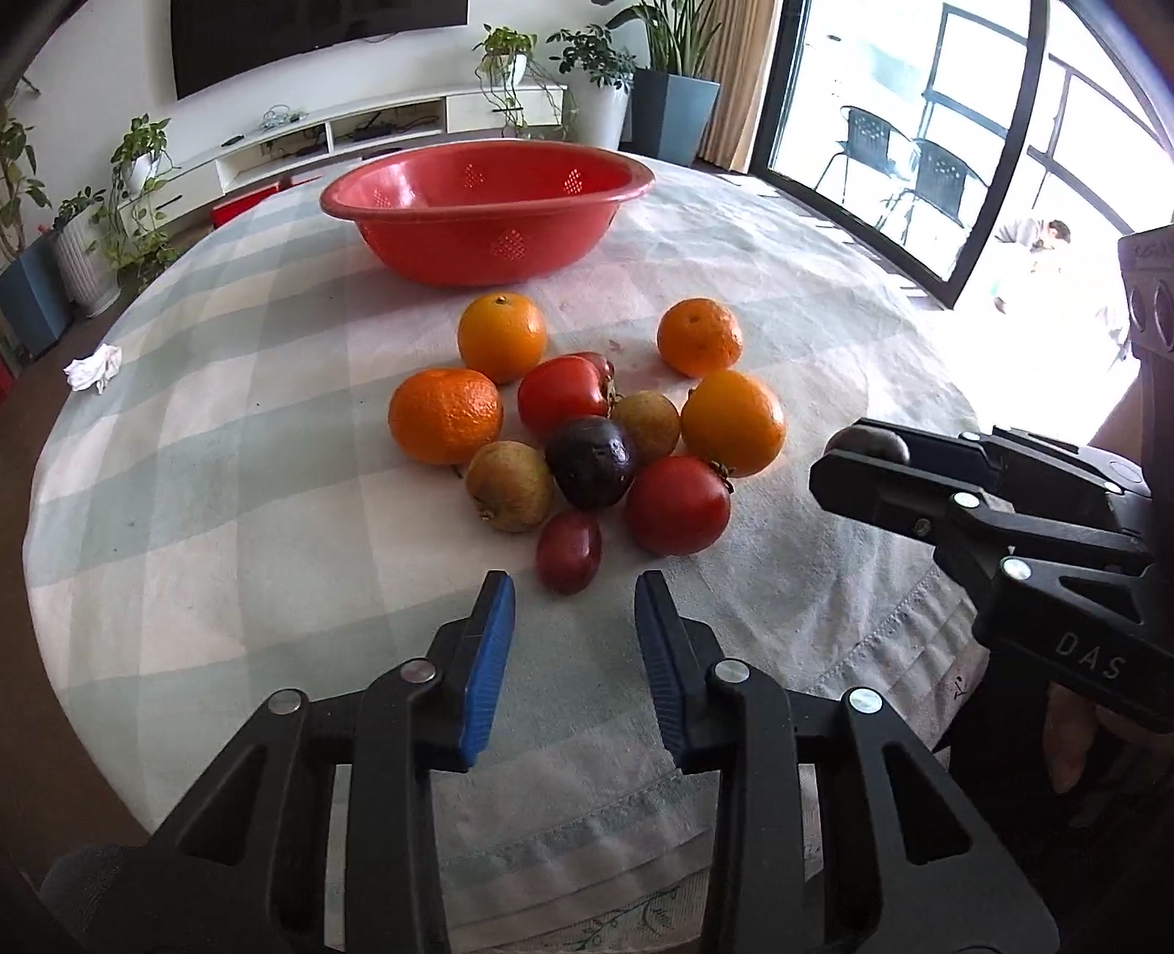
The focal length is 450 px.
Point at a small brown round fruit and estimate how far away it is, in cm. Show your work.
Position in the image: (507, 478)
Edge pixels: (490, 444), (530, 528)
Size in the image = sqrt((530 - 490)^2 + (528 - 444)^2) = 93 px
True size: about 2.8 cm
Depth = focal length * true size / size in the image = 450 * 2.8 / 93 = 13.5 cm
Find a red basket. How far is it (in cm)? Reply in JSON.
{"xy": [491, 210], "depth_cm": 16.3}
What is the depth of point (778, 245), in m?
0.321
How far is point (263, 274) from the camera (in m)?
0.246
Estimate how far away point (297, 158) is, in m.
1.350
